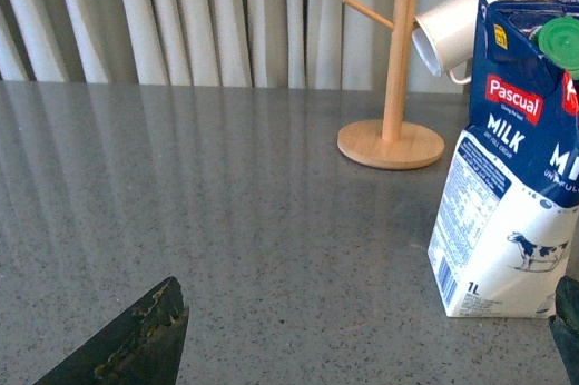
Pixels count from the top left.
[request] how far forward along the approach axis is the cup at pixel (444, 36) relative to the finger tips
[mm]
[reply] about 388mm
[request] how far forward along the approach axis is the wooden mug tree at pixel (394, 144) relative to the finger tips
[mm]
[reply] about 405mm
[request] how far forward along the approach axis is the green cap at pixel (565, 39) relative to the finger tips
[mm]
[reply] about 151mm
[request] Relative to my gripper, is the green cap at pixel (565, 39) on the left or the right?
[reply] right
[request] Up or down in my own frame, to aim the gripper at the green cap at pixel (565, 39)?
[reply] up
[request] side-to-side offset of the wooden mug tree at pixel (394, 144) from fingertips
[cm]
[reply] right by 7.8cm
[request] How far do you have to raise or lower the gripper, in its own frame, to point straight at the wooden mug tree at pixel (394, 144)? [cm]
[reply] down by 14.6cm
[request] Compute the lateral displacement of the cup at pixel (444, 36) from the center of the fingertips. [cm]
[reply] right by 11.6cm
